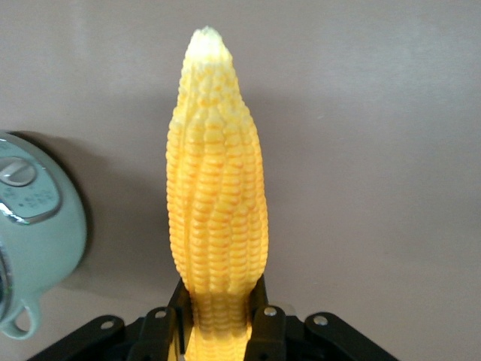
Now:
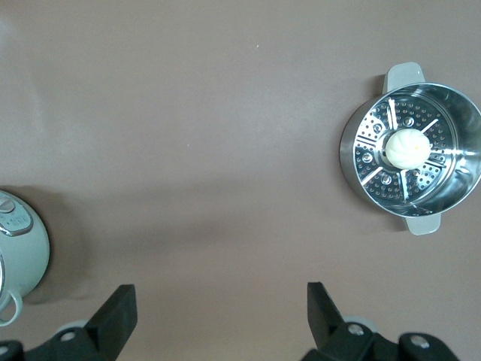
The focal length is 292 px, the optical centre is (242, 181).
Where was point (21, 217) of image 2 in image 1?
[44, 194]
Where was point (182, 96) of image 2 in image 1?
[330, 21]
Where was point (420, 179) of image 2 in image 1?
out of view
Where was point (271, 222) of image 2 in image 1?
[431, 275]
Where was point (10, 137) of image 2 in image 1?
[39, 58]
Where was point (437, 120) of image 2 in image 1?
out of view
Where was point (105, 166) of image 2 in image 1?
hidden
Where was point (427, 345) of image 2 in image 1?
on the gripper
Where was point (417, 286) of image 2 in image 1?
out of view
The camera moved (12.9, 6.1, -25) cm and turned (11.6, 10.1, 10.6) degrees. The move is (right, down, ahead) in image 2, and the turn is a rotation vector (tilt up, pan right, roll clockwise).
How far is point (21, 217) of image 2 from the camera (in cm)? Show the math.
In image 1: (44, 194)
Lens distortion: small
Corrected for the turn = (44, 194) rotated by (-11.6, -10.1, -10.6) degrees = (-41, 311)
Shift in y = 311 − 217 = 94 px
Pixels from centre = 311 − 181 = 130 px
Depth = (focal length × move down − pixels from centre × move ahead) / shift = (292 × 6.1 − 130 × (-25)) / 94 = (1781.2 − (-3250)) / 94 = 5031.2 / 94 = 53.5 cm
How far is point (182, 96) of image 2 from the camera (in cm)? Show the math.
In image 1: (330, 21)
Lens distortion: small
Corrected for the turn = (330, 21) rotated by (-11.6, -10.1, -10.6) degrees = (249, 87)
Shift in x = 249 − 182 = 67 px
Pixels from centre = 249 − 242 = 7 px
Depth = (focal length × move right − pixels from centre × move ahead) / shift = (292 × 12.9 − 7 × (-25)) / 67 = (3766.8 − (-175)) / 67 = 3941.8 / 67 = 58.8 cm
